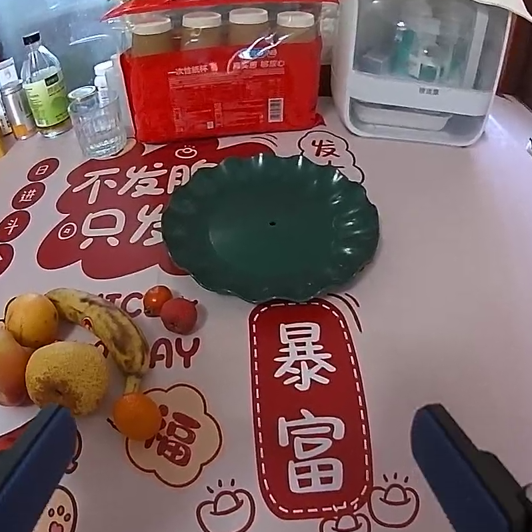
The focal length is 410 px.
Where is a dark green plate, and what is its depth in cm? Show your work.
Position in the image: (259, 229)
Endpoints: (162, 232), (378, 223)
Size in the image = √((378 - 162)² + (232 - 223)²) = 216 px
Physical size ≈ 23.6 cm
Distance = focal length × physical size / size in the image = 410 × 23.6 / 216 = 44.8 cm
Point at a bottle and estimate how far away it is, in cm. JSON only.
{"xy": [43, 81], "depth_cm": 56.4}
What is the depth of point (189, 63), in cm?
49.1
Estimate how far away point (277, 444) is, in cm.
31.0
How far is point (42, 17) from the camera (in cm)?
57.2
